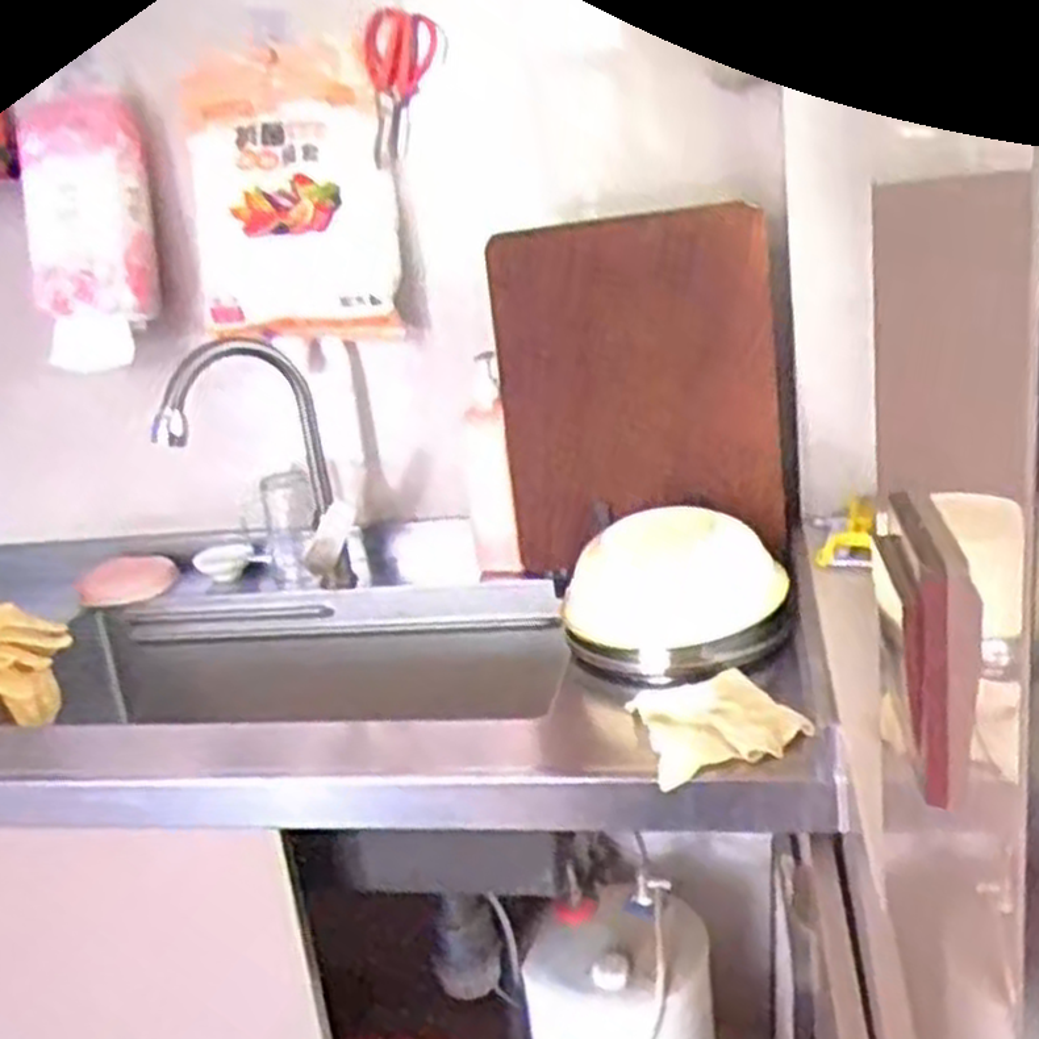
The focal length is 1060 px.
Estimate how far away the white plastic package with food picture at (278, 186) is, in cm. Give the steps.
Edges: (291, 42), (291, 330)
Real size ≈ 36.9 cm
Size in the image = 330 − 42 = 288 px
Depth = focal length × real size ÷ size in the image = 1060 × 36.9 ÷ 288 = 135.8 cm
